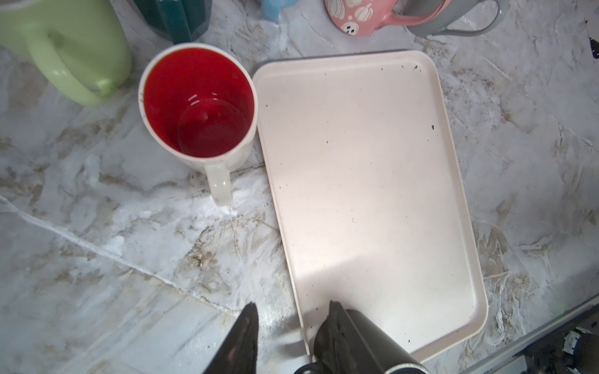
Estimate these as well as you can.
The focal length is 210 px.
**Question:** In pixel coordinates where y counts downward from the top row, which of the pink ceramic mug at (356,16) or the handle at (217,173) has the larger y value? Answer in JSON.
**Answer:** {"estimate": "the handle"}

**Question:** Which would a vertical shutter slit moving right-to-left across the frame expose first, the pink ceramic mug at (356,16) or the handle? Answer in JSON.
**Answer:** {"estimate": "the pink ceramic mug"}

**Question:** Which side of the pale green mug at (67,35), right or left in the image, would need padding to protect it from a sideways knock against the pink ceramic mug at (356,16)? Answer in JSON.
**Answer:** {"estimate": "right"}

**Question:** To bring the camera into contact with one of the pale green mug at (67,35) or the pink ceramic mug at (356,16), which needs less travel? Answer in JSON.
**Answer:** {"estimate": "the pale green mug"}

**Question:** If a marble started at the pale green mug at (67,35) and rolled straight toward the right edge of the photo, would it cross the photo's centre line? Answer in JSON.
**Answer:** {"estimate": "yes"}

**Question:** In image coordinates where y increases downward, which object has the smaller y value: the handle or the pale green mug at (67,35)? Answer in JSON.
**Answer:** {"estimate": "the pale green mug"}

